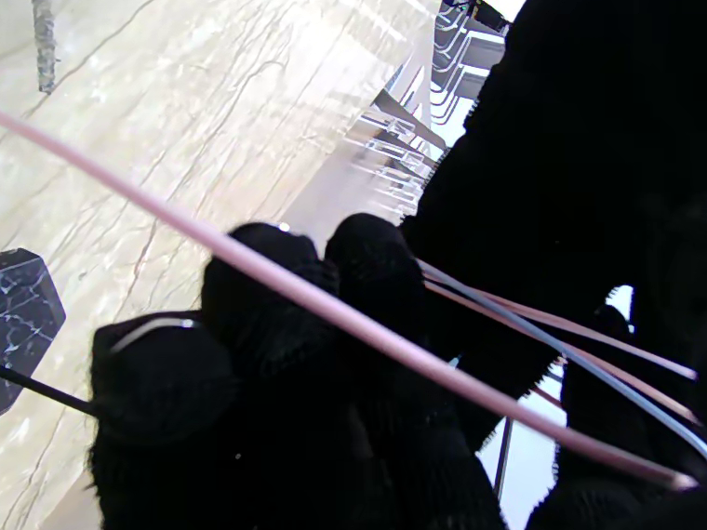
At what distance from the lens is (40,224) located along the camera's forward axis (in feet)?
0.844

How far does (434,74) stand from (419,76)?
3.8cm

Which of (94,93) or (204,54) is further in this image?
(204,54)

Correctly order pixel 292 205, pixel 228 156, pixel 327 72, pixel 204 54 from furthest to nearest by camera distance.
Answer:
pixel 292 205 → pixel 327 72 → pixel 228 156 → pixel 204 54

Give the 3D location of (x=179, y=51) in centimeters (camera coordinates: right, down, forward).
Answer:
(-9.4, -11.7, 29.2)

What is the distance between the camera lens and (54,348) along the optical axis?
314 millimetres

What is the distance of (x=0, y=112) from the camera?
198 millimetres

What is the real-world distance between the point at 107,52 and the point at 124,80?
0.019 m

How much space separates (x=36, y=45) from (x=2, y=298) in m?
0.104

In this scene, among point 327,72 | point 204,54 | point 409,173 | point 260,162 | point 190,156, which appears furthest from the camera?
point 409,173

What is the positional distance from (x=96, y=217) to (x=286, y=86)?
21.6 cm

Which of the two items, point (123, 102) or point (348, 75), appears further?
point (348, 75)

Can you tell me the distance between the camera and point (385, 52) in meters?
0.709

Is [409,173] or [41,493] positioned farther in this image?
[409,173]

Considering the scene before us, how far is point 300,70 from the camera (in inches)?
18.20

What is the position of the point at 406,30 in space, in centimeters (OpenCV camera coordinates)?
(8.3, -35.8, 76.5)

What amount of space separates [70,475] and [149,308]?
0.133 metres

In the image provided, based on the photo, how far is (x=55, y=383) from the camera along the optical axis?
33.1cm

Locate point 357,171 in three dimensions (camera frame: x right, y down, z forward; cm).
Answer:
(1.0, -14.9, 81.4)

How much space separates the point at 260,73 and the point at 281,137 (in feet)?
0.337

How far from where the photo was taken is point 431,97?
1.058 m

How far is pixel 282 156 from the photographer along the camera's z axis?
1.711 feet

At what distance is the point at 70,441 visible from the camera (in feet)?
1.246
